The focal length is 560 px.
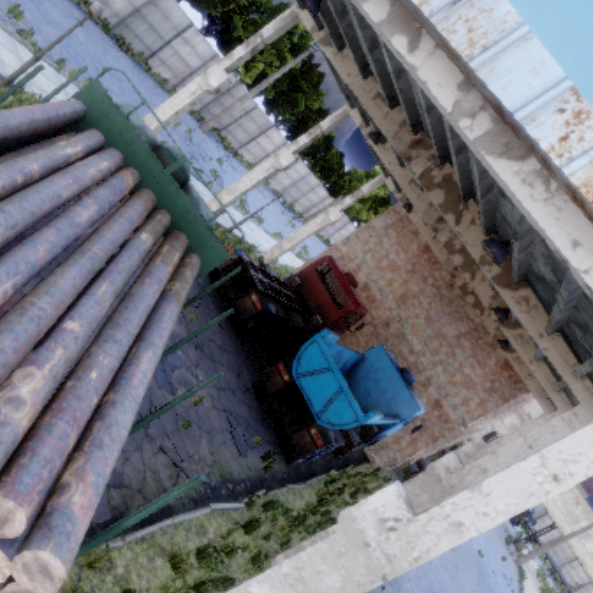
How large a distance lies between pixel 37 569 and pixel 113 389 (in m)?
1.74

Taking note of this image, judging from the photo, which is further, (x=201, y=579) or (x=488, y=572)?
(x=488, y=572)

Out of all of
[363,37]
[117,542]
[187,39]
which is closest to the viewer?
[117,542]

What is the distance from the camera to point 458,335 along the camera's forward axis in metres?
26.3

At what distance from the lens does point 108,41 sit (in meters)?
27.1

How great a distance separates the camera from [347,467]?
22.6 metres

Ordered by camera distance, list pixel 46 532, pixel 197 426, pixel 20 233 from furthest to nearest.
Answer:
pixel 197 426 → pixel 20 233 → pixel 46 532

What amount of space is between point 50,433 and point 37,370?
48 cm

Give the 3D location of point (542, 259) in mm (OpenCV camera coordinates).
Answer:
(4309, -693, 10036)

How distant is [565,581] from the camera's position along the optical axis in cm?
7362

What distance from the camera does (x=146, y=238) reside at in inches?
283

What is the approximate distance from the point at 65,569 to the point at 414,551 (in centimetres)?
359

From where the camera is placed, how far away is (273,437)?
17.7 metres

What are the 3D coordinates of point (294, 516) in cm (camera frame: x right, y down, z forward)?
(-8, 569, 1529)

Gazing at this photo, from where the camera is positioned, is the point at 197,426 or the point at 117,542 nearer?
the point at 117,542

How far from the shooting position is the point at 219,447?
46.3 ft

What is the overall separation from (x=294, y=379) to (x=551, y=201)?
38.4 ft

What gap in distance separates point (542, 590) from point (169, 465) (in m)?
56.0

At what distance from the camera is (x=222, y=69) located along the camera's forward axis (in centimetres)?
1665

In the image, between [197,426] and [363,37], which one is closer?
[363,37]

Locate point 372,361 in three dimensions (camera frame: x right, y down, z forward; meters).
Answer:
(2.86, 2.40, 22.01)

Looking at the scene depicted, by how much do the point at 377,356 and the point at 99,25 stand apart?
2106cm

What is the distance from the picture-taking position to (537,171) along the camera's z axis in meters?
6.14
